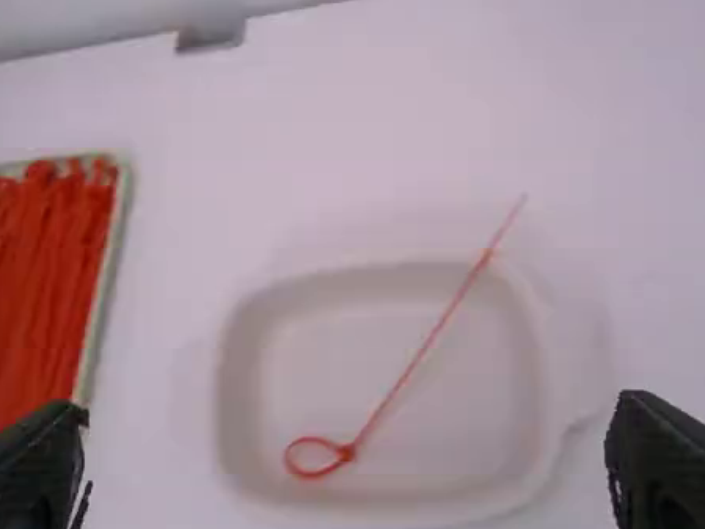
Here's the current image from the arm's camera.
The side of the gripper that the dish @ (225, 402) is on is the left.
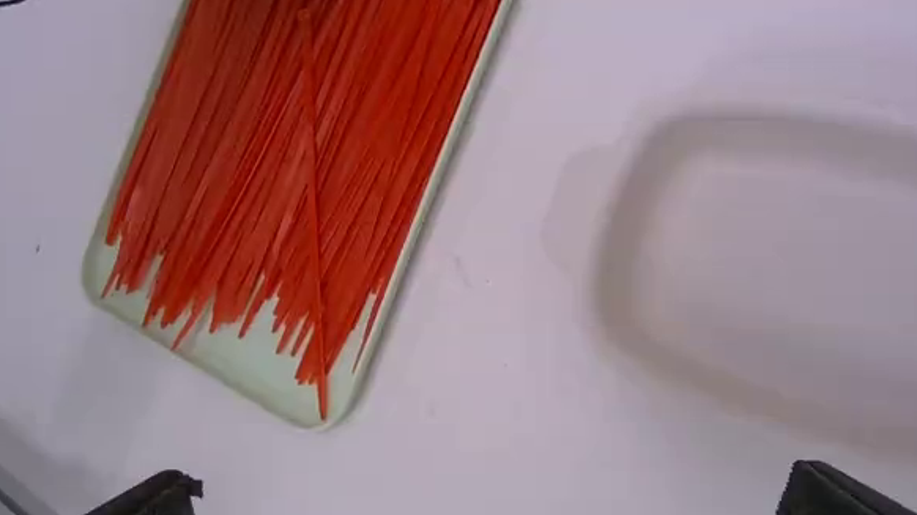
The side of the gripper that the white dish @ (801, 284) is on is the right.
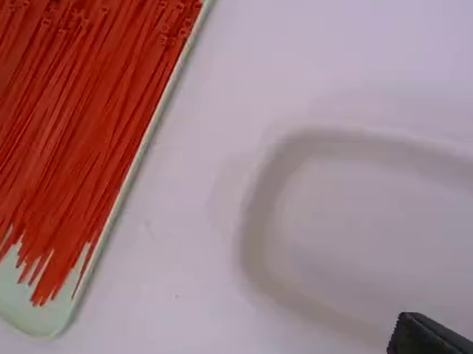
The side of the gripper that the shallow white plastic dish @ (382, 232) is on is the right.
